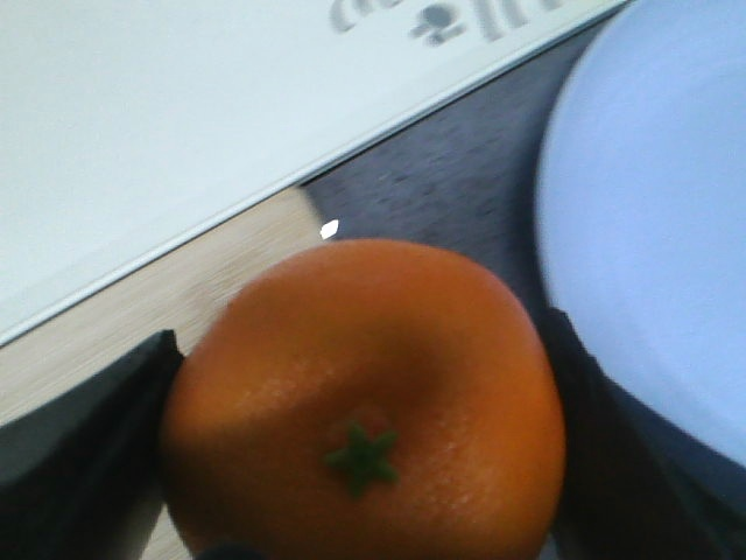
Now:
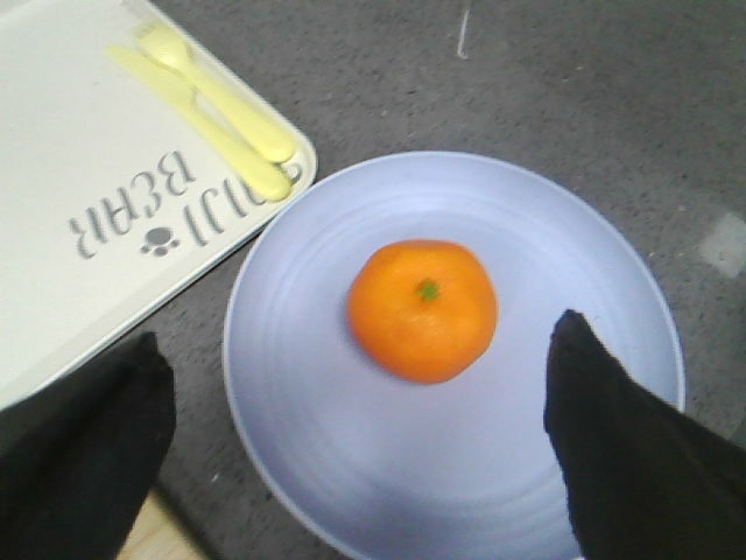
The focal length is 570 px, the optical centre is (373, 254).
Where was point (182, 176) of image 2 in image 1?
out of view
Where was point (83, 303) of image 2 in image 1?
[338, 86]
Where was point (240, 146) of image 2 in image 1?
out of view
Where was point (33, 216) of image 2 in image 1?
out of view
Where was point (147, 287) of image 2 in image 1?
[422, 79]
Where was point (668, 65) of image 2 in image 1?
out of view
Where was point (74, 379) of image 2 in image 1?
on the gripper
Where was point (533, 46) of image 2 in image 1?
out of view
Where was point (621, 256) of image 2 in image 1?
out of view
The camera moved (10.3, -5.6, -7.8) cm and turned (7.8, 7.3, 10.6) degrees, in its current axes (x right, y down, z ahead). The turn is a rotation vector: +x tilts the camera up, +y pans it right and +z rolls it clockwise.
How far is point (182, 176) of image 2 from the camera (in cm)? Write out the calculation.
In image 1: out of view, so can't triangulate
Depth by eye ≈ 35.0 cm
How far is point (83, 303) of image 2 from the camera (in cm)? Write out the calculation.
In image 1: (338, 86)
Lens distortion: small
Without the rotation = (338, 86) rotated by (-7.8, -7.3, -10.6) degrees = (243, 181)
Disparity in x = 243 - 83 = 160 px
Pixels from centre = 243 - 373 = -130 px
Depth = (focal length · move right - pixels from centre · move ahead) / disparity = (570 · 10.3 - (-130) · (-7.8)) / 160 = (5871 - 1014) / 160 = 4857 / 160 = 30.4 cm
